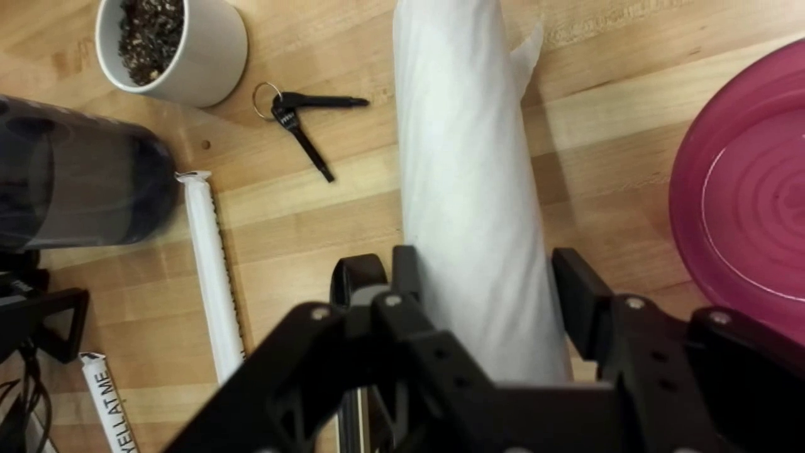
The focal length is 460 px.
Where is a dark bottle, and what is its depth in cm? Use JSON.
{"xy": [88, 181], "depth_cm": 28.4}
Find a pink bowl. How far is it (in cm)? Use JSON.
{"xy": [739, 165], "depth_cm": 20.5}
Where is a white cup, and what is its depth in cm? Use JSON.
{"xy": [199, 77], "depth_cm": 29.1}
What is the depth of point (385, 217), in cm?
28.1
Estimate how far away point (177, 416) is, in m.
0.35
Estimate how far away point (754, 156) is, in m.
0.20
